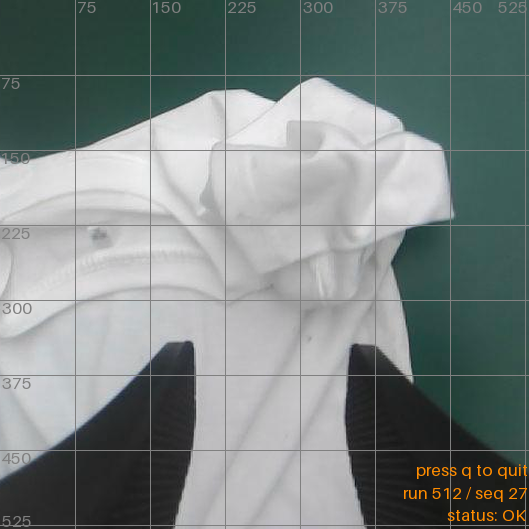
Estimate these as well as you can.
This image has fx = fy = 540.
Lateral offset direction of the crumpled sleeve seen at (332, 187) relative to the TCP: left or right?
Easy: right.

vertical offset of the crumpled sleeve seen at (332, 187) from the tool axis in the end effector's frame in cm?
Looks like 0.8 centimetres up.

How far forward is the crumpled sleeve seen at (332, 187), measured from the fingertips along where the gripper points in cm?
The crumpled sleeve seen at (332, 187): 13.7 centimetres.

